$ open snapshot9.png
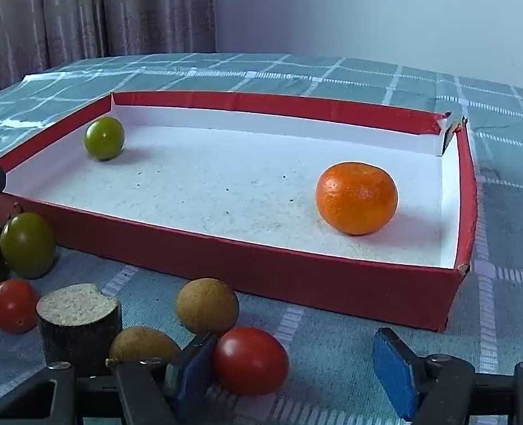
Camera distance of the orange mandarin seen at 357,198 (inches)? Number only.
8.4
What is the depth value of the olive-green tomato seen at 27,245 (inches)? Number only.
7.8
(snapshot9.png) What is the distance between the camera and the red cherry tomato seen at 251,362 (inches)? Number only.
5.3
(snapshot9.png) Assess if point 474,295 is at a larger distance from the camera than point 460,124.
no
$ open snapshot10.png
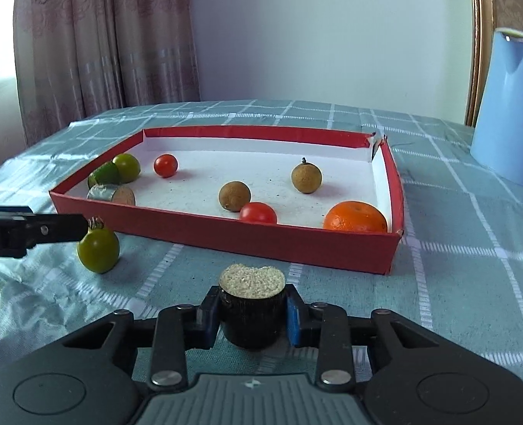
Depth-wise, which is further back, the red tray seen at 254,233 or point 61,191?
point 61,191
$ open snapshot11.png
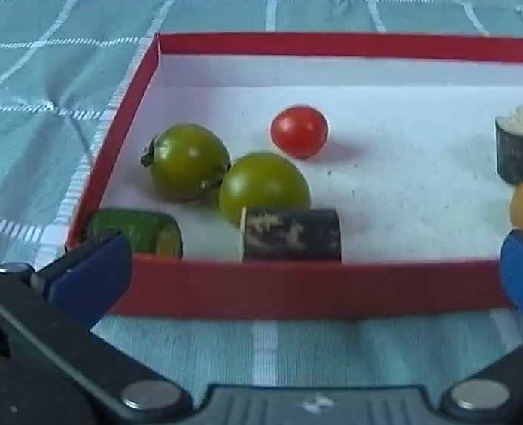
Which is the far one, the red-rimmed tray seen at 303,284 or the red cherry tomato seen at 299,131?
red cherry tomato
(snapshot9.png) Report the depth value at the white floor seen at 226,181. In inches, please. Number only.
11.2
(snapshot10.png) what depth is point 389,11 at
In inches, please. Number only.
30.6
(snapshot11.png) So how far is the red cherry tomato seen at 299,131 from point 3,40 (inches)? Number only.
10.8
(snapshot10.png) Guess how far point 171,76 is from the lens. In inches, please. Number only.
48.3
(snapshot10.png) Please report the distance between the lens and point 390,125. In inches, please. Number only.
18.7
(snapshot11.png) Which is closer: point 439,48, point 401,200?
point 401,200
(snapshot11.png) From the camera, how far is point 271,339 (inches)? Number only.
7.7
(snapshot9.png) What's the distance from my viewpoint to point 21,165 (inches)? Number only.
11.7
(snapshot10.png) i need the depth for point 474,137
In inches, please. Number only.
14.7
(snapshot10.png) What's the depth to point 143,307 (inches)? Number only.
6.4
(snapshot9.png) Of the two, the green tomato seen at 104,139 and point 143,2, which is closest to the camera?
green tomato seen at 104,139
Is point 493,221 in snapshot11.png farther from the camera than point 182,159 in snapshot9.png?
no
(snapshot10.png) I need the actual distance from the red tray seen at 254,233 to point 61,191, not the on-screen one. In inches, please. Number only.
8.6
